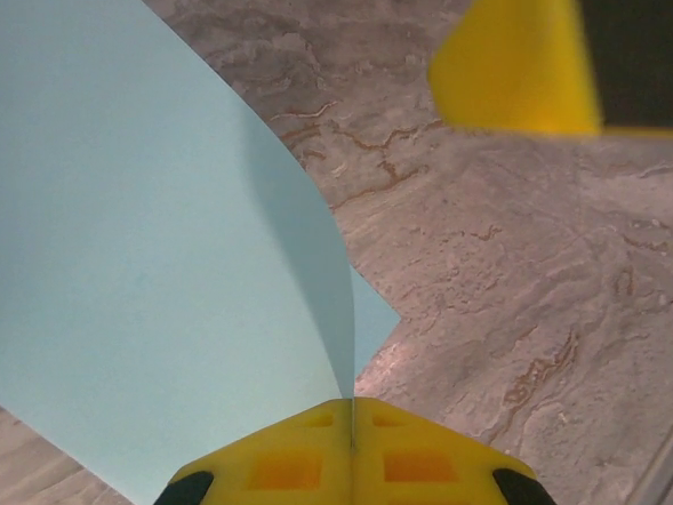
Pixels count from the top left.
[request] How far is pixel (639,491) away from the counter at pixel (520,302)? No need to be exact.
[reply] About 5 inches.
[request] Hey, which is nearer the camera, pixel (602,143) or pixel (136,207)?
[reply] Pixel (136,207).
[request] Given the counter at pixel (520,302) and pixel (102,466), return the one farther from the camera.
[reply] The counter at pixel (520,302).
[request] In this picture, how far from the camera is pixel (529,383)? No need to be exact.
[reply] About 8 inches.
[request] Looking at this photo, what's the depth of pixel (639,491)? No need to be exact.
[reply] About 8 inches.
